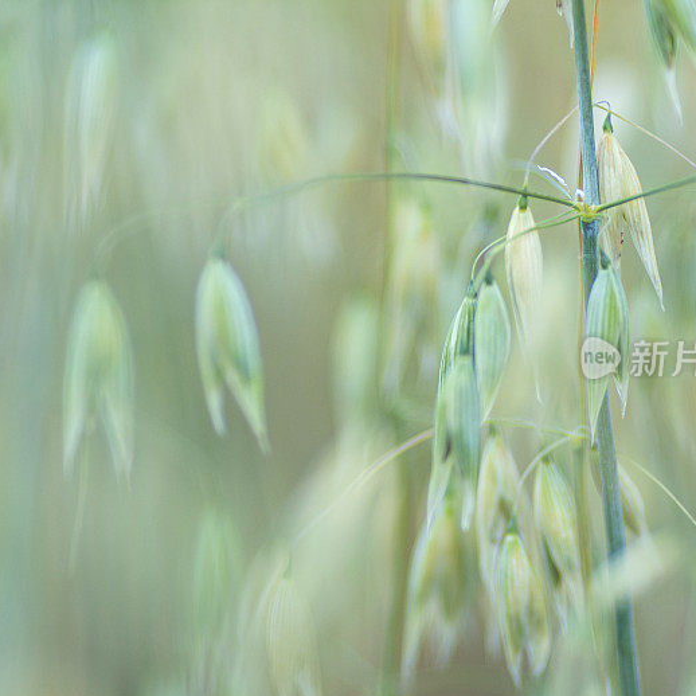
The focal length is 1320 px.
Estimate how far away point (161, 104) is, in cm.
17.5
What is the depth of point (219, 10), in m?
0.179
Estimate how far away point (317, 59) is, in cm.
18.5
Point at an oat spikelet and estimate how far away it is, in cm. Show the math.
Location: (98, 378)
Endpoints: (96, 281), (121, 476)
Size in the image = √((121 - 96)² + (476 - 281)²) = 197 px
Real size ≈ 2.3 cm
Distance from the camera = focal length · real size / size in the image = 1320 · 2.3 / 197 = 15.4 cm
